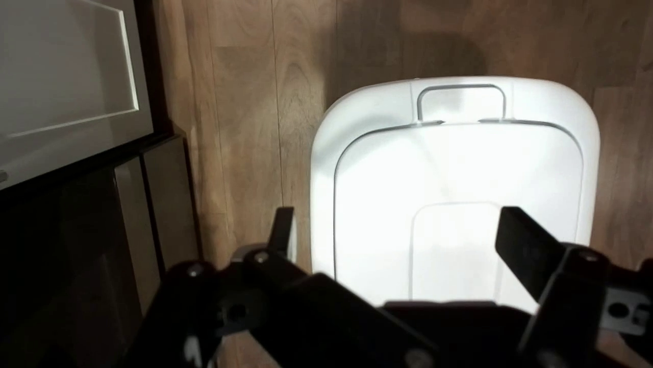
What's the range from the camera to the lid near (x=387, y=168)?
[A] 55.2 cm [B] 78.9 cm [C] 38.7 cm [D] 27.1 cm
[C]
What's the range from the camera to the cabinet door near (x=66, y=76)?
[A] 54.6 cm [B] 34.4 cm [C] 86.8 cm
[A]
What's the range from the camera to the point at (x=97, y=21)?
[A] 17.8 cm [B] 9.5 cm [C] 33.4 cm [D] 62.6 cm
[D]
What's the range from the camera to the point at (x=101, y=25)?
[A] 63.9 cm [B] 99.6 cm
[A]
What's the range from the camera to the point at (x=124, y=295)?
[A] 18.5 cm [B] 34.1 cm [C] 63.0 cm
[C]
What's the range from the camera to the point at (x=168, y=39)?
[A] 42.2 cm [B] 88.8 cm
[B]
